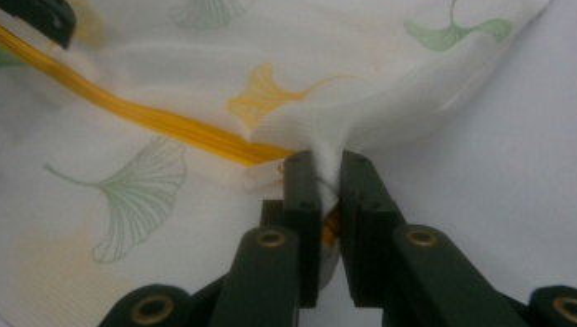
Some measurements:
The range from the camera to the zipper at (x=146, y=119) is 0.180 m.
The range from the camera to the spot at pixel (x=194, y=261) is 0.134 m.
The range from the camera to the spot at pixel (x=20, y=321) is 0.124 m.
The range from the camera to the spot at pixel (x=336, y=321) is 0.137 m.
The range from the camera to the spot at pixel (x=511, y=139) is 0.185 m.
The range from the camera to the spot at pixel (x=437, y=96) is 0.190 m.
